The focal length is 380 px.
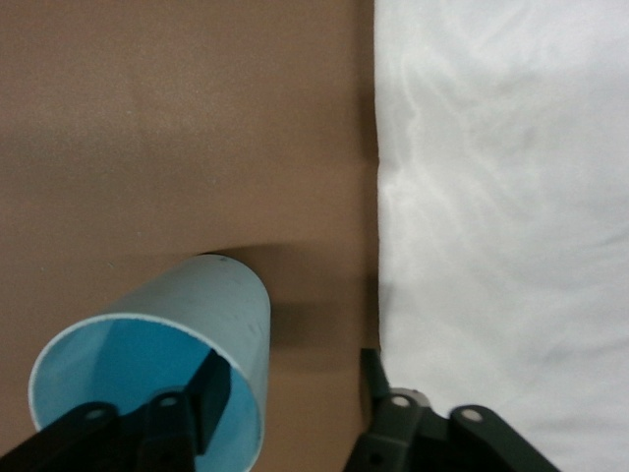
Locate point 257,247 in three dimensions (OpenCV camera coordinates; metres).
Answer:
(-0.030, 0.004, 0.191)

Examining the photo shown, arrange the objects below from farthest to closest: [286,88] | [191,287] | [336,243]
[336,243] → [286,88] → [191,287]

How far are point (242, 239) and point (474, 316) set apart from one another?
0.12m

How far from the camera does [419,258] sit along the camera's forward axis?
7.10 inches

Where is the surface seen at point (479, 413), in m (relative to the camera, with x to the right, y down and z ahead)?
(0.042, 0.045, 0.099)

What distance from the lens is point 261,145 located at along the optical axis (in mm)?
176

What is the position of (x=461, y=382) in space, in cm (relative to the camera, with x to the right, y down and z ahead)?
(7.6, 7.5, 19.9)

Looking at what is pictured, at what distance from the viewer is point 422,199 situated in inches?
6.79

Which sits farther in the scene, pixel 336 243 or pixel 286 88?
pixel 336 243

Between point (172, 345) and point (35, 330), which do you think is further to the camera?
point (35, 330)

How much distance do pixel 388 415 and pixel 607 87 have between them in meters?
0.16

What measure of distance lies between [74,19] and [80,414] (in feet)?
0.53

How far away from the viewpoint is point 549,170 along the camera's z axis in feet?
0.55

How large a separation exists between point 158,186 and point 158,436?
0.418 ft

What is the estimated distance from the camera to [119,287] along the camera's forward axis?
0.20 meters

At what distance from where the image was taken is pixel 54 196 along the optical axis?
7.36 inches

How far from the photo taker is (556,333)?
19.1 centimetres

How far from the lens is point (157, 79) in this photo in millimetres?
169

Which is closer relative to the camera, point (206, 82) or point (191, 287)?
point (191, 287)

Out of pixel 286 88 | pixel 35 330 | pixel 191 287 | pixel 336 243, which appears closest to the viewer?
pixel 191 287

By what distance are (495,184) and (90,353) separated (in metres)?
0.18

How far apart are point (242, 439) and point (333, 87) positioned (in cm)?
14.7

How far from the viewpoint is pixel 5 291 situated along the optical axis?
0.20 m
